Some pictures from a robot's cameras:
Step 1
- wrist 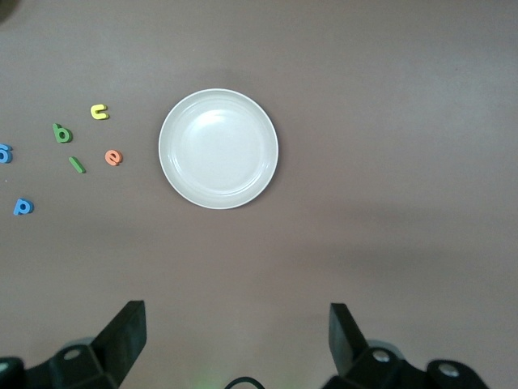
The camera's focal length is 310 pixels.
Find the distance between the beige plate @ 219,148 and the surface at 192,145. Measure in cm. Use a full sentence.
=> The estimated distance from the surface at 192,145 to the beige plate @ 219,148 is 4.6 centimetres.
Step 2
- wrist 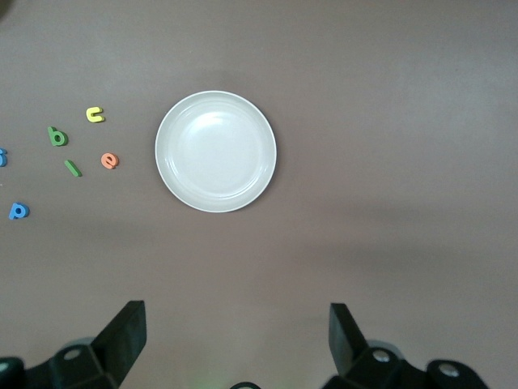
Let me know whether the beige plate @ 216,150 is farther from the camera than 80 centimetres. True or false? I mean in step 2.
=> false
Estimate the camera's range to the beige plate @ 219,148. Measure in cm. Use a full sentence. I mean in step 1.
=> Along the camera's viewing axis, the beige plate @ 219,148 is 53.9 centimetres out.
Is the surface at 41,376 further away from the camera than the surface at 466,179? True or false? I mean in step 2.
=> false
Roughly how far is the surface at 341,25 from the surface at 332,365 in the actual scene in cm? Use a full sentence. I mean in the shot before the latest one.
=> The distance separating the surface at 341,25 and the surface at 332,365 is roughly 63.2 centimetres.
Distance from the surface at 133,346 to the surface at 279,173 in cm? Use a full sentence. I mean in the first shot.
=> The straight-line distance between the surface at 279,173 and the surface at 133,346 is 43.8 centimetres.
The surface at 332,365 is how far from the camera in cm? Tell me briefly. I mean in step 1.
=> The surface at 332,365 sits 63.1 centimetres from the camera.
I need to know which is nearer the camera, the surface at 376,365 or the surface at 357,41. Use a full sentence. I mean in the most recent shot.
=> Looking at the surface at 376,365 and the surface at 357,41, the camera sits closer to the surface at 376,365.
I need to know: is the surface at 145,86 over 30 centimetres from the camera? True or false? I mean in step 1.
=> true
